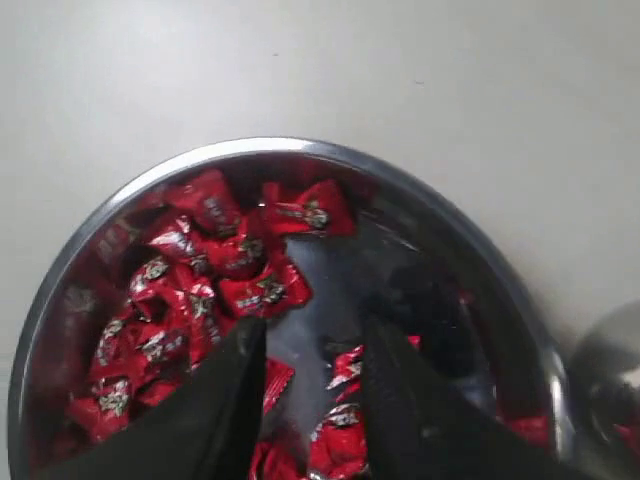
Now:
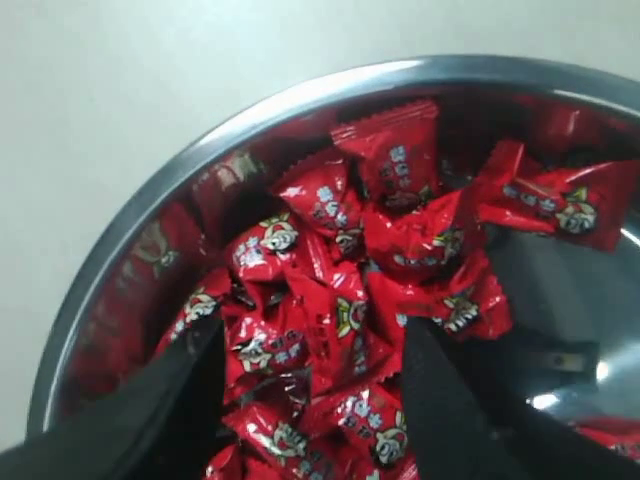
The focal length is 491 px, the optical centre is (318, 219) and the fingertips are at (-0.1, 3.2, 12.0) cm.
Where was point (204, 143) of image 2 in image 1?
[93, 219]
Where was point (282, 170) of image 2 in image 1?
[150, 228]
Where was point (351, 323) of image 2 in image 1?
[201, 309]
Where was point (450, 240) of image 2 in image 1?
[249, 246]
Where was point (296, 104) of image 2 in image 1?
[143, 185]
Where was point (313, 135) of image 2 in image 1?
[160, 202]
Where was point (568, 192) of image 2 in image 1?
[306, 204]
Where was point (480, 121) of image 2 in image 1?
[250, 175]
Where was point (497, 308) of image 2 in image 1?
[295, 283]
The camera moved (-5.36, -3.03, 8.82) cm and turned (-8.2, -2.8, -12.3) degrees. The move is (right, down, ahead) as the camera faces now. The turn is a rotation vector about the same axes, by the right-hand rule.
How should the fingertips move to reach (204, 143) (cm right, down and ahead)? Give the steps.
In image 1: (93, 219)
Lens distortion: small
With the camera's turn undone = (93, 219) rotated by (8.2, 2.8, 12.3) degrees = (130, 104)
Disparity in x = 130 - 204 = -74 px
Pixels from centre = 130 - 318 = -188 px
Depth = (focal length * move right - pixels from centre * move ahead) / disparity = (491 * (-5.36) - (-188) * 8.82) / (-74) = (-2631.76 - (-1658.16)) / (-74) = -973.6 / (-74) = 13.2 cm
Right of the camera = (x - centre x) * depth / focal length = (204 - 318) * 13.2 / 491 = -3.1 cm
Down from the camera = (y - centre y) * depth / focal length = (143 - 219) * 13.2 / 491 = -2.0 cm
Offset = (right, down, depth) - fingertips = (-3.1, -2.0, 13.2) - (-0.1, 3.2, 12.0) = (-3.0, -5.2, 1.2) cm
Is that point where the fingertips would close? no
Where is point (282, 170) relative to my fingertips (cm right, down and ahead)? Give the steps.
In image 1: (150, 228)
Lens distortion: small
With the camera's turn undone = (150, 228) rotated by (8.2, 2.8, 12.3) degrees = (184, 125)
Disparity in x = 184 - 282 = -98 px
Pixels from centre = 184 - 318 = -134 px
Depth = (focal length * move right - pixels from centre * move ahead) / disparity = (491 * (-5.36) - (-134) * 8.82) / (-98) = (-2631.76 - (-1181.88)) / (-98) = -1449.88 / (-98) = 14.8 cm
Right of the camera = (x - centre x) * depth / focal length = (282 - 318) * 14.8 / 491 = -1.1 cm
Down from the camera = (y - centre y) * depth / focal length = (170 - 219) * 14.8 / 491 = -1.5 cm
Offset = (right, down, depth) - fingertips = (-1.1, -1.5, 14.8) - (-0.1, 3.2, 12.0) = (-1.0, -4.7, 2.8) cm
Is that point where the fingertips would close? no
